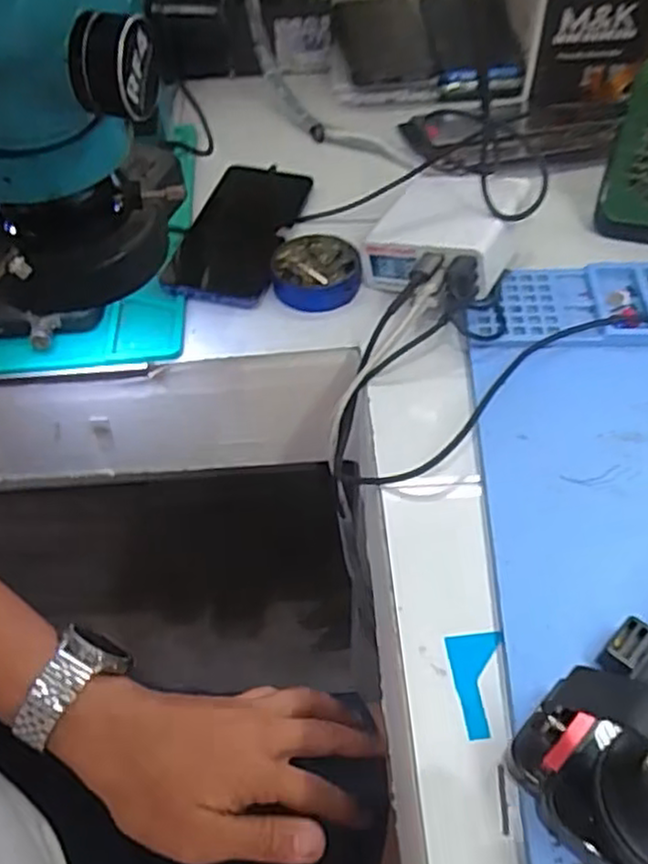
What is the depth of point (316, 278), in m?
0.49
